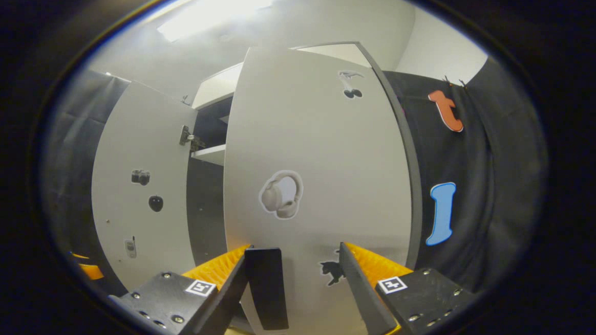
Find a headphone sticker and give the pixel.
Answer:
(282,194)

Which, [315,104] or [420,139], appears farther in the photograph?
[420,139]

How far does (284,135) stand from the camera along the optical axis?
17.9 centimetres

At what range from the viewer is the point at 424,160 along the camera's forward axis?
499 millimetres

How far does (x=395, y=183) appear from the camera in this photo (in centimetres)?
19.4

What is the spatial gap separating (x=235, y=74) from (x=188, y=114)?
0.576 ft

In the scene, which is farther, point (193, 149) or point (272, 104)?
point (193, 149)

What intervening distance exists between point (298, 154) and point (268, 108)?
0.07 m

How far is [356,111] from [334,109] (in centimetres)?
3.4

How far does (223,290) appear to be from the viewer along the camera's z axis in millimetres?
63

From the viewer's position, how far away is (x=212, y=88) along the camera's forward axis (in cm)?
35.4

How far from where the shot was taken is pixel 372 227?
0.17 meters

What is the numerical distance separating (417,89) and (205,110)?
89.0 centimetres

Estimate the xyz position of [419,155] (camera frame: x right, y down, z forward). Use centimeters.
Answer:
(46.7, -6.0, 50.7)

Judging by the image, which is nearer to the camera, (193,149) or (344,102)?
(344,102)

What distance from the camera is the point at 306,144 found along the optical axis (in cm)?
18.2

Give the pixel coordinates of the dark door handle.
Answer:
(267,286)

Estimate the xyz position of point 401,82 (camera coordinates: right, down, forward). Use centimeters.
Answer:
(50.5, -48.6, 58.6)

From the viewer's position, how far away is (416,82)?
57.0cm

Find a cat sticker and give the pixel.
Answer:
(332, 272)
